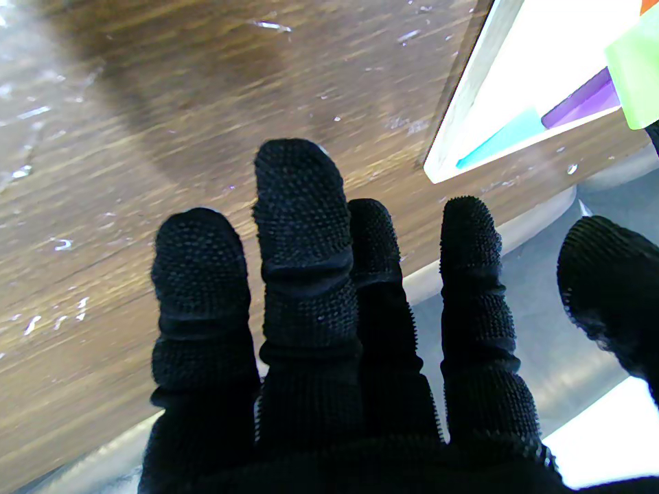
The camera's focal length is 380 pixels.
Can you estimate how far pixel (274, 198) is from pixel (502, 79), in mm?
As the crow flies, pixel (502, 79) to pixel (274, 198) is 124 millimetres.

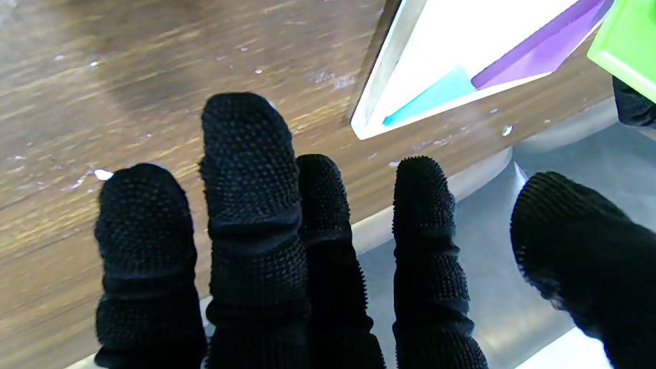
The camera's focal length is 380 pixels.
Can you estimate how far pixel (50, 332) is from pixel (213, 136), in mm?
As the crow flies, pixel (213, 136) to pixel (50, 332) is 284 millimetres.

